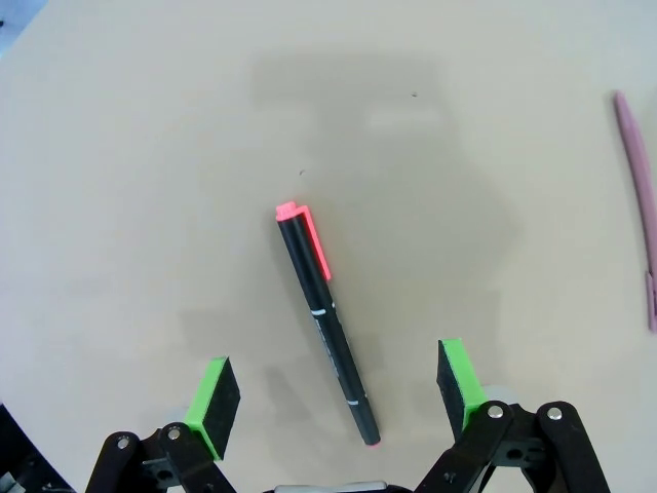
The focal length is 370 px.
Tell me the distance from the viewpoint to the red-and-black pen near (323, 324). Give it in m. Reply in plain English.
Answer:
In camera coordinates, the red-and-black pen near (323, 324) has a depth of 0.162m.
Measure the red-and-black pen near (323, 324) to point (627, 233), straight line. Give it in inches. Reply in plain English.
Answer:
The red-and-black pen near (323, 324) and point (627, 233) sit about 6.4in from each other.
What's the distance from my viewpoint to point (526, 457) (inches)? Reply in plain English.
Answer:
The camera is separated from point (526, 457) by 3.4in.
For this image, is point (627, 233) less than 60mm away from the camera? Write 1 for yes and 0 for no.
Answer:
0
